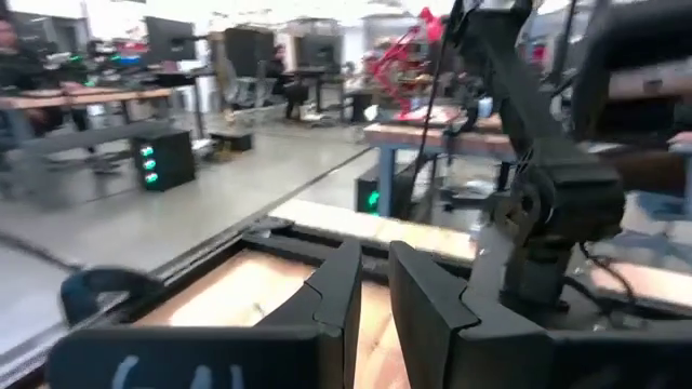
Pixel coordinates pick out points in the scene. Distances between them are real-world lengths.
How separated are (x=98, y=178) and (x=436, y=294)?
3.868m

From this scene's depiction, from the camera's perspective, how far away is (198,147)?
3.516 meters

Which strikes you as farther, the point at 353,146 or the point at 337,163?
the point at 353,146

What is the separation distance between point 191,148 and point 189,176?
0.252m

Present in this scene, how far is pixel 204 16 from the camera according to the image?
14.301 feet

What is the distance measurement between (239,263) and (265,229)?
67mm

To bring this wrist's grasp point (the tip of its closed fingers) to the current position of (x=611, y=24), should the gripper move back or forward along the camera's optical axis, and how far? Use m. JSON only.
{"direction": "forward", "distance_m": 0.024}

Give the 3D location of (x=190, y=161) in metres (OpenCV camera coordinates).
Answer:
(-1.406, -0.318, 3.113)

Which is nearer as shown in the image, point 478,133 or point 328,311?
point 328,311

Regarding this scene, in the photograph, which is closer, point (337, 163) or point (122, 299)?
point (122, 299)

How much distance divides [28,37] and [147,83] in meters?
0.910

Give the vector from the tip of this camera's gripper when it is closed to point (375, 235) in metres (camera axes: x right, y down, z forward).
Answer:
(0.030, 0.036, 0.400)

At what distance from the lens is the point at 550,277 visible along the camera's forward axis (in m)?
0.332

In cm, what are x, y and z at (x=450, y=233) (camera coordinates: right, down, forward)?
(15.2, 5.5, 52.1)

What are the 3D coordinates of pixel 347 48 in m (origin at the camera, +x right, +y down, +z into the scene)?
(-0.011, -2.042, 4.778)

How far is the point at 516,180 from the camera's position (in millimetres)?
339

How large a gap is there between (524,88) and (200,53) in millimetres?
4001

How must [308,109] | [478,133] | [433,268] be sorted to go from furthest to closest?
1. [308,109]
2. [478,133]
3. [433,268]

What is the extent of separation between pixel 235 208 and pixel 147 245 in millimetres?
664

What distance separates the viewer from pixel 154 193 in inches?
112.71

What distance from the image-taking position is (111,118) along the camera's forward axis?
10.516ft

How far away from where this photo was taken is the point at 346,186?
2935 millimetres

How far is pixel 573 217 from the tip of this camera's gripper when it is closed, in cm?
24.9

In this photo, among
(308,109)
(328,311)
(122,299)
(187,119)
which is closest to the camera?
(328,311)

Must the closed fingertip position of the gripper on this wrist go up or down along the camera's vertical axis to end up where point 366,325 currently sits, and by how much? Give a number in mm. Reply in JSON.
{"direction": "down", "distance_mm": 109}

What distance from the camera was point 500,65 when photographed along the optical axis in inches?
15.48

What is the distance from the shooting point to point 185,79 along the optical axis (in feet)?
11.656
